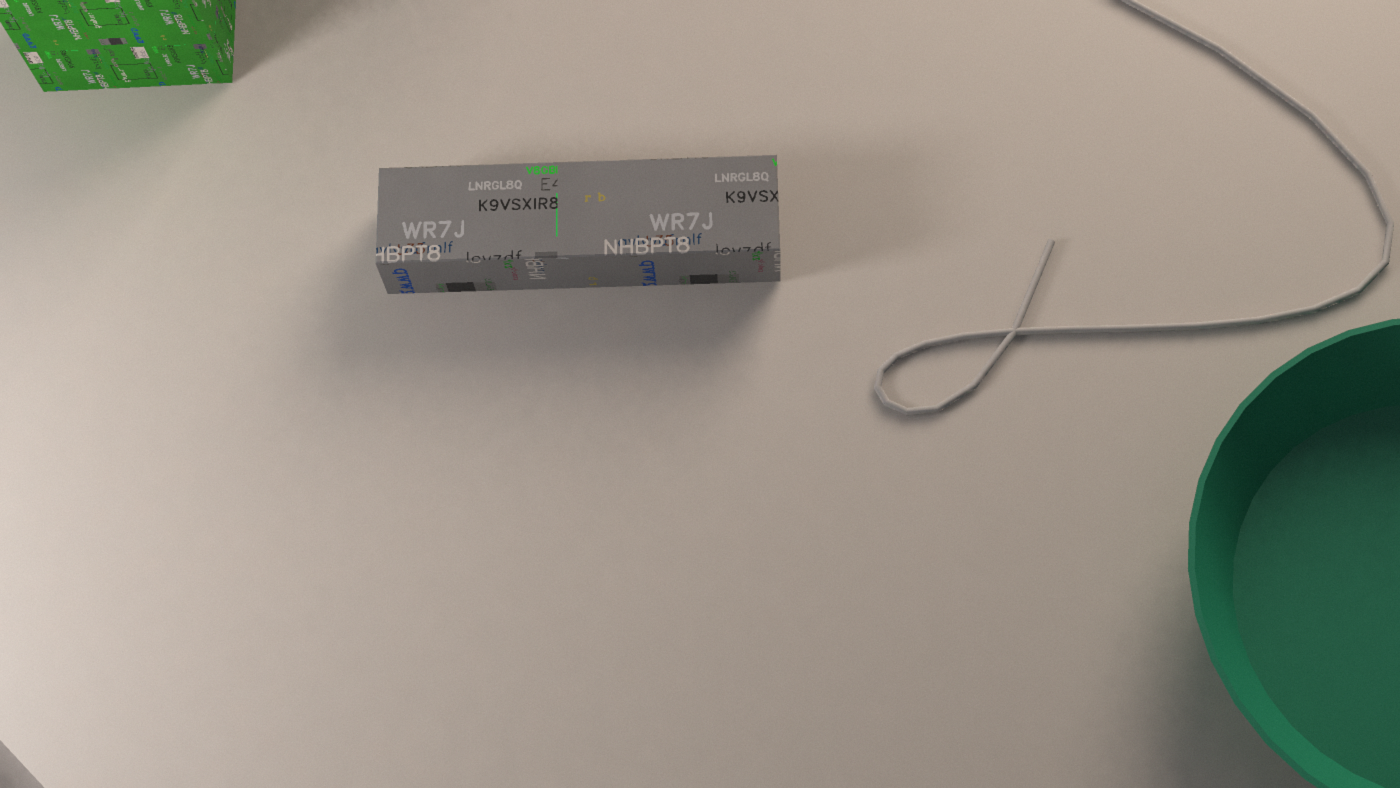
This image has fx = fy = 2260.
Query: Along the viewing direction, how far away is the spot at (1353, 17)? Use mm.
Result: Around 1133 millimeters
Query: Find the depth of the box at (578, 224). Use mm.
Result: Around 1065 millimeters
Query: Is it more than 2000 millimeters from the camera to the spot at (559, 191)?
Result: No
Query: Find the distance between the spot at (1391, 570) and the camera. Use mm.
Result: Around 1024 millimeters
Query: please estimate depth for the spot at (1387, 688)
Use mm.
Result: Around 1004 millimeters
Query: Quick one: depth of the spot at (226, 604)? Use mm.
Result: Around 1041 millimeters
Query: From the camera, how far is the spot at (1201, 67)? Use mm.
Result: Around 1125 millimeters
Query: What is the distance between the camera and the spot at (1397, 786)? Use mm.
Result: Around 988 millimeters
